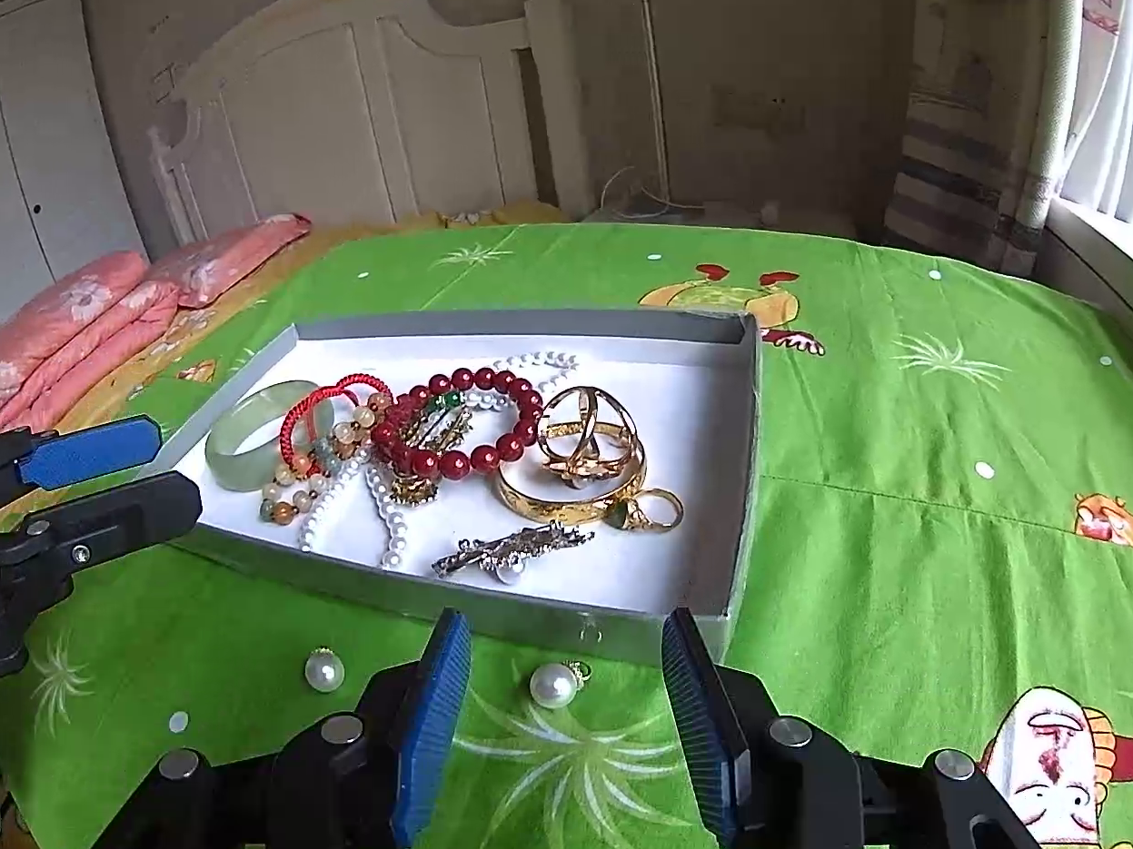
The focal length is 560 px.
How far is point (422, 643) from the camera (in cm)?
18.1
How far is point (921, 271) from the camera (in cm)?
34.5
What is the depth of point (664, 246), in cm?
41.4
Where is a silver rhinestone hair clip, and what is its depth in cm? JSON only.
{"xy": [512, 549], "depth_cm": 20.1}
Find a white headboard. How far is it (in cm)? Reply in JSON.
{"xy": [344, 98], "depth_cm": 103.9}
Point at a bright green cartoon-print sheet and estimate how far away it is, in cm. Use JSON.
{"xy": [971, 398], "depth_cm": 23.3}
